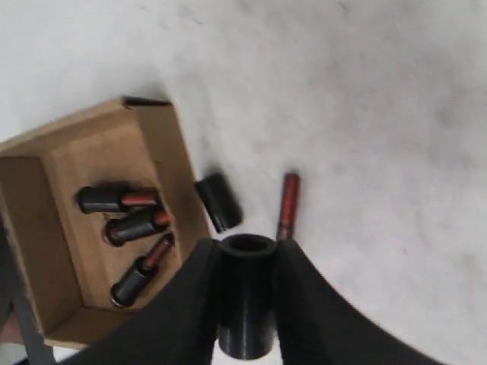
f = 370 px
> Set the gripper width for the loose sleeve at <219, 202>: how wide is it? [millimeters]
roughly 19 mm
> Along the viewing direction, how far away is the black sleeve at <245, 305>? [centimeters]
Somewhere near 10.8 cm.
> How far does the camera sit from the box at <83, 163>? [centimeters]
Maybe 29.0 cm.
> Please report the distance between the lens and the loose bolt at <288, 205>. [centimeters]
20.9 cm, roughly.
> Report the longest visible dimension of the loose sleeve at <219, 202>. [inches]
My estimate is 1.3 in.
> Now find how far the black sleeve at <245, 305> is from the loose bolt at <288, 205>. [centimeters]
About 10.5 cm.
